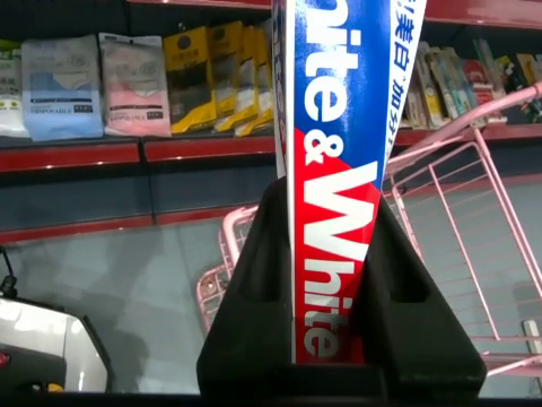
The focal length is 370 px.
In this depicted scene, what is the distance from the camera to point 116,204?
3.644 ft

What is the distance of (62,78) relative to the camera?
69.9 cm

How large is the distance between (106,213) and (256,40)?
26.14 inches

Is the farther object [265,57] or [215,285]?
[215,285]

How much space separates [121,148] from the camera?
744mm

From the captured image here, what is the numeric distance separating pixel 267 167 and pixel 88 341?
2.333 feet

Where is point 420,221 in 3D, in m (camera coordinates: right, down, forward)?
(0.609, 0.074, 1.454)

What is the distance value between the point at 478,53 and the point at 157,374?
1381 millimetres

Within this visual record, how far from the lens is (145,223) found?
1.154m

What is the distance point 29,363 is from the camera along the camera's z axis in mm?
833

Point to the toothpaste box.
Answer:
[331, 147]

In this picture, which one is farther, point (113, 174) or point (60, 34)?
point (113, 174)

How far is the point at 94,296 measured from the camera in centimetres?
110.8

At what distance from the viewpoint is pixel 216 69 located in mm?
784

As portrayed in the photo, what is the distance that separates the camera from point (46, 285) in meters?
1.079

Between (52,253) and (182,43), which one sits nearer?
(182,43)

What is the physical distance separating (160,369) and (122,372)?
10.8 cm

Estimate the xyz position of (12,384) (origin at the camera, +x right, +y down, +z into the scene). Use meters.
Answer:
(-0.559, 0.394, 0.815)
